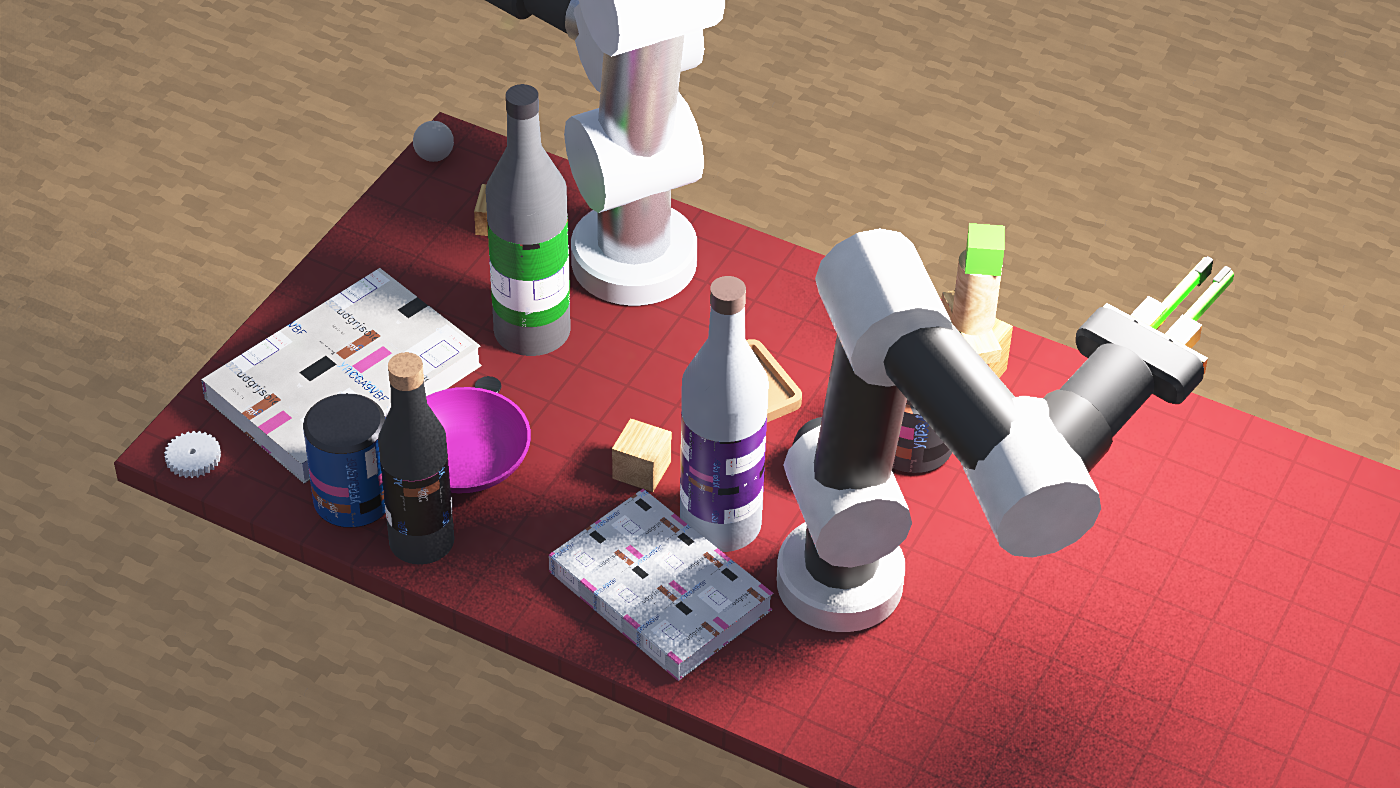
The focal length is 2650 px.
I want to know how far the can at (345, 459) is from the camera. Approximately 7.8 feet
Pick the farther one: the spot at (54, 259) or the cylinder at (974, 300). The spot at (54, 259)
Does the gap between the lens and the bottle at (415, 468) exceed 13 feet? No
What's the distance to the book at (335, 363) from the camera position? Approximately 8.4 feet
